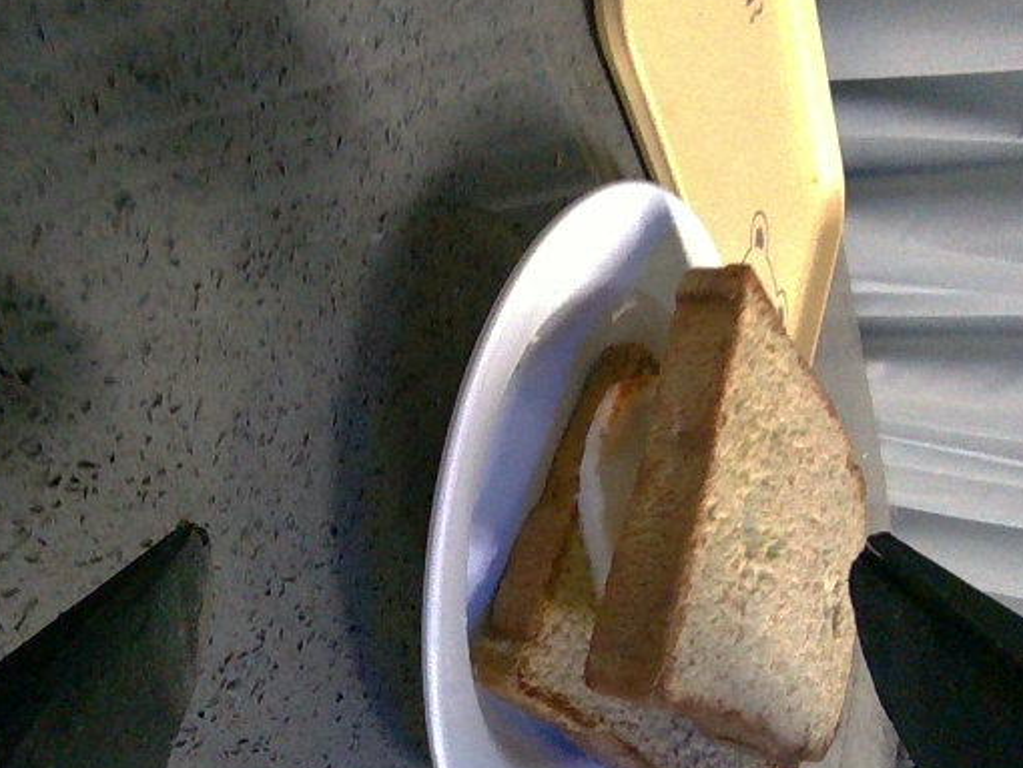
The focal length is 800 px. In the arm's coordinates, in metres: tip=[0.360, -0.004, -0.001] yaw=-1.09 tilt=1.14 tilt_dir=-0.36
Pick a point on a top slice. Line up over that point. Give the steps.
Top slice: pixel (743, 518)
Going straight down, the gripper lands at: (160, 530)
Gap right in the picture ≈ 0.121 m
Gap up in the picture ≈ 0.002 m
Picture right, in the arm's axes = (cos(yaw), sin(yaw)) = (cos(-1.09), sin(-1.09)) = (0.462, -0.887)
Picture up, in the arm's axes = (-sin(yaw), cos(yaw)) = (0.887, 0.462)
Move = gap right × picture right + gap up × picture up = 0.121 × (0.462, -0.887) + 0.002 × (0.887, 0.462) = (0.058, -0.106) m
New position = tip + move = (0.360, -0.004) + (0.058, -0.106) = (0.418, -0.110) m
Length of the move = √(0.058² + (-0.106)²) = 0.121 m
Already lined up (within 0.02 m)? 0.121 ≥ 0.02, so no
